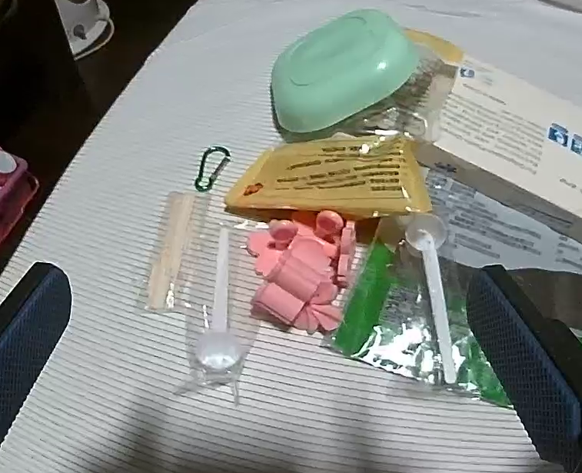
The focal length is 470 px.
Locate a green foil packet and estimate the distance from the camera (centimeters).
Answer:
(417, 320), 30.0 centimeters

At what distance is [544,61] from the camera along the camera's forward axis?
433mm

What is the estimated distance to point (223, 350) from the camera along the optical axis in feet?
0.978

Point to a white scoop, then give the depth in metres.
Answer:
[215, 331], 0.304 metres

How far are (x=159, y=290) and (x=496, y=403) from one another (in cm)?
23.6

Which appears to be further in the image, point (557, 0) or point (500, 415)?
point (557, 0)

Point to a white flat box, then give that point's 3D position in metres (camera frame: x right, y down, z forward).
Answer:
(552, 166), at (0.204, -0.045, 0.329)

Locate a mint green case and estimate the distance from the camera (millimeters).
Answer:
(344,78), 336 millimeters

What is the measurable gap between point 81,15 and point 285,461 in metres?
1.137

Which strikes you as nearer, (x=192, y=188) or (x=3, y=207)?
(x=192, y=188)

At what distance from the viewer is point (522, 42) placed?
1.477 feet

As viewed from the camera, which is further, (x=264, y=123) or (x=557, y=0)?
(x=557, y=0)

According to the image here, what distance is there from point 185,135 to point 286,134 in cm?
8.6

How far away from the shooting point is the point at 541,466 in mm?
251

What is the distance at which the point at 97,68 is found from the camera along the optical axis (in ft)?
3.311

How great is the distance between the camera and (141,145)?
38.5cm

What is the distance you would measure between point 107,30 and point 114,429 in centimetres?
110.1

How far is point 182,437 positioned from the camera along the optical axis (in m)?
0.269

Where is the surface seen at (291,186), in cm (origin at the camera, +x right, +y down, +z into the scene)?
(0.1, -3.4, 32.6)

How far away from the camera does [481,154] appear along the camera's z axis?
33.3cm

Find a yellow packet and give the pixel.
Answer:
(329, 181)

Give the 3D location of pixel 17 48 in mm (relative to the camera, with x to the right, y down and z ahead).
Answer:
(-523, -336, 743)
